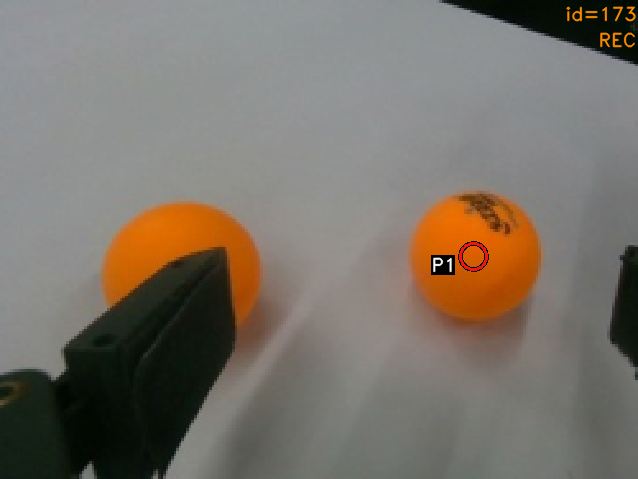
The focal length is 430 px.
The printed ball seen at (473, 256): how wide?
37 mm
